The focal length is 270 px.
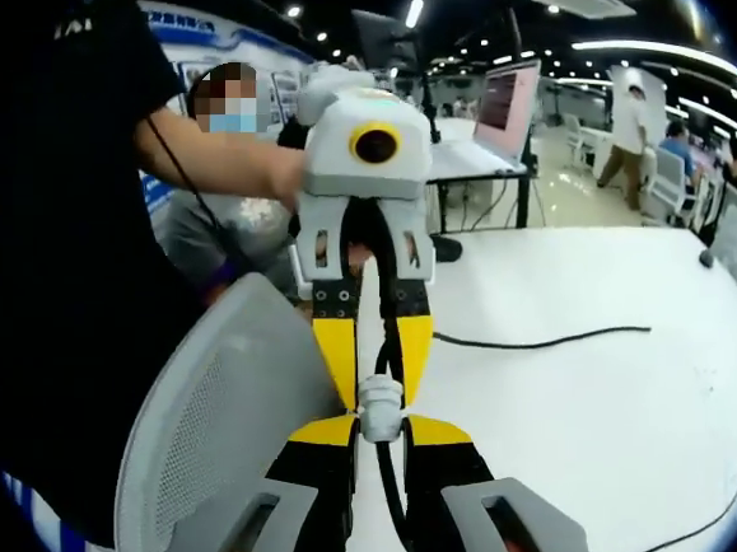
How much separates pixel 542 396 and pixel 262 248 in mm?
634

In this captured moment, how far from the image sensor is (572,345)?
0.958 feet

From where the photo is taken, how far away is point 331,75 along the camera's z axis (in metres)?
0.129

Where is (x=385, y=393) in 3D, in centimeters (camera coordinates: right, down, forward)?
(0.8, 5.4, 11.6)

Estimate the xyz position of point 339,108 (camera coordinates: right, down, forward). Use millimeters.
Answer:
(-15, -85, 118)

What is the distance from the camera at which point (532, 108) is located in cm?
38.1

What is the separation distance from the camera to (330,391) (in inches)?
12.60

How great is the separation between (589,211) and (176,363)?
3.186m

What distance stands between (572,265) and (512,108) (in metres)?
0.361

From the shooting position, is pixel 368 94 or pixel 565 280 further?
pixel 565 280

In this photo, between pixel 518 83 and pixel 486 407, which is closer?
pixel 486 407

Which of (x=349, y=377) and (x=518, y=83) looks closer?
(x=349, y=377)

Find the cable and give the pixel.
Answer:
(393, 481)

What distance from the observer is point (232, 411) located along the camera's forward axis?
0.214 m

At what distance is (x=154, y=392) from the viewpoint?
15.9 centimetres

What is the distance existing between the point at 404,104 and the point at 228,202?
21.73 inches

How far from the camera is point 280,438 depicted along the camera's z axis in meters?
0.240

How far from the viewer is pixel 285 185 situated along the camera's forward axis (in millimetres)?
210
